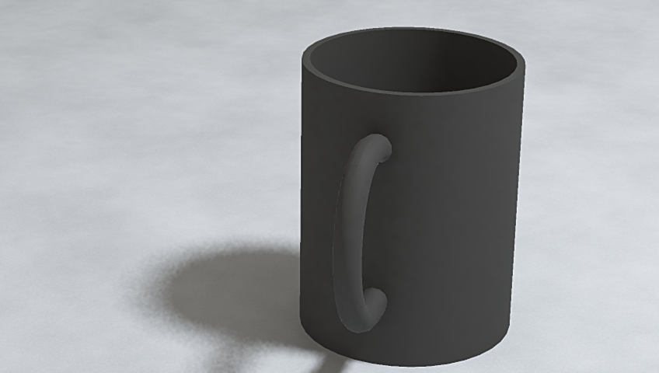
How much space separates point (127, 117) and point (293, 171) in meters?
0.112

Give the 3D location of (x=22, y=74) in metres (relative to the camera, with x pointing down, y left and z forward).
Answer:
(-0.062, 0.169, 0.899)

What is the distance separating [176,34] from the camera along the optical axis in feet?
3.185

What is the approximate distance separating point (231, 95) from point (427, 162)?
0.321 m

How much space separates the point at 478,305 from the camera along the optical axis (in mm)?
594

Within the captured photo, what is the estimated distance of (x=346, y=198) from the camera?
0.539 metres

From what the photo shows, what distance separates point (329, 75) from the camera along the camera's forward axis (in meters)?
0.618

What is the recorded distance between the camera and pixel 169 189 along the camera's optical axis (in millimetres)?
748

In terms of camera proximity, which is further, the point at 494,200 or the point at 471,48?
the point at 471,48

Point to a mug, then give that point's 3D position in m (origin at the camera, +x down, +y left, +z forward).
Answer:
[415,194], at (0.003, -0.030, 0.569)

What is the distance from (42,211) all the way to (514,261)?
210 millimetres

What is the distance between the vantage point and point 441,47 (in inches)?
24.70

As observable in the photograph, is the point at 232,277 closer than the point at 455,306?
No

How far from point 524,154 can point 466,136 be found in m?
0.236

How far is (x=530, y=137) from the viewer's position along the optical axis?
2.679 feet

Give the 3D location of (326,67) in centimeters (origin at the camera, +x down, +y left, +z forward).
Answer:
(-4.5, 0.1, 61.5)

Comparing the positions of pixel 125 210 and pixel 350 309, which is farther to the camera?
pixel 125 210

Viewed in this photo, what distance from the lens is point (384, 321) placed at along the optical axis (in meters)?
0.589
